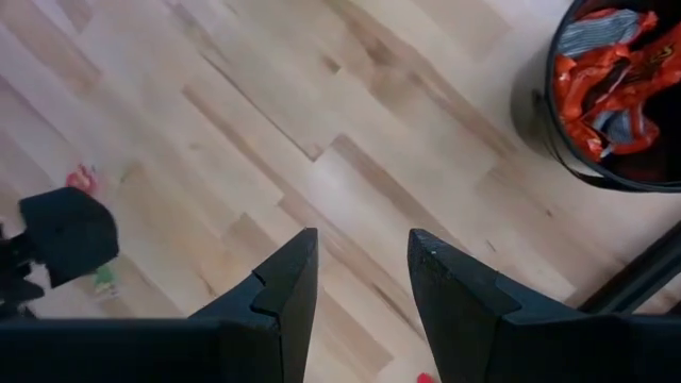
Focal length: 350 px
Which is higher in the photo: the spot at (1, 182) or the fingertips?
the spot at (1, 182)
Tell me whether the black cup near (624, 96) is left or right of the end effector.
right
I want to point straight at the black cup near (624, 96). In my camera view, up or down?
up
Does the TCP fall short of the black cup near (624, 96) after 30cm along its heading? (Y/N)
N
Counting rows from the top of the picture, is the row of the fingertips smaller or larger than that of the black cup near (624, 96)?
larger
